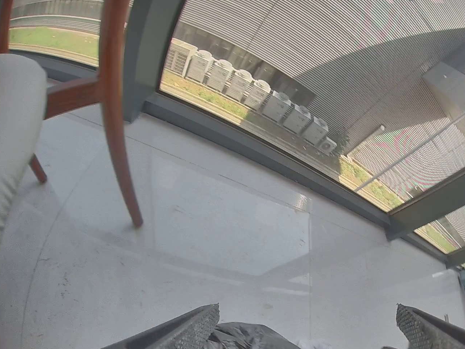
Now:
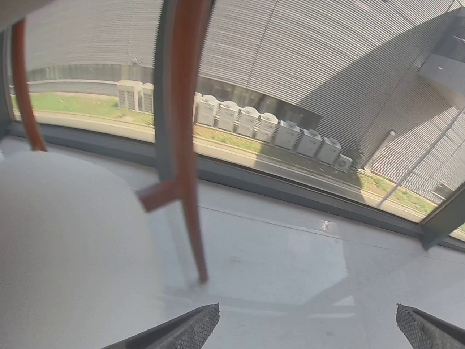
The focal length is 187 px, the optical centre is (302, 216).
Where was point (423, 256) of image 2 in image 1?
[385, 246]
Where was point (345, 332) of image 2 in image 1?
[287, 309]
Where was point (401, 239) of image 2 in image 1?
[366, 224]
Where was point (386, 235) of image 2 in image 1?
[351, 217]
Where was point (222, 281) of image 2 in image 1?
[157, 230]
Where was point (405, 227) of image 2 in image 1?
[373, 214]
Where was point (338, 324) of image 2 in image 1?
[280, 299]
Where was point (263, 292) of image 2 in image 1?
[200, 249]
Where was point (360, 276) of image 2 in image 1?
[314, 253]
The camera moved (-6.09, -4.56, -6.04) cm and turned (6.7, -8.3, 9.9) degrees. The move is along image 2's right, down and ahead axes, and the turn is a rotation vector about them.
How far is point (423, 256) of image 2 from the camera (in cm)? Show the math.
Same point in image 1: (385, 246)
Lens distortion: too large to triangulate
Depth ≈ 101.9 cm
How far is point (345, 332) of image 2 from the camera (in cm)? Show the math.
Same point in image 1: (287, 309)
Lens distortion: too large to triangulate
Depth ≈ 55.8 cm
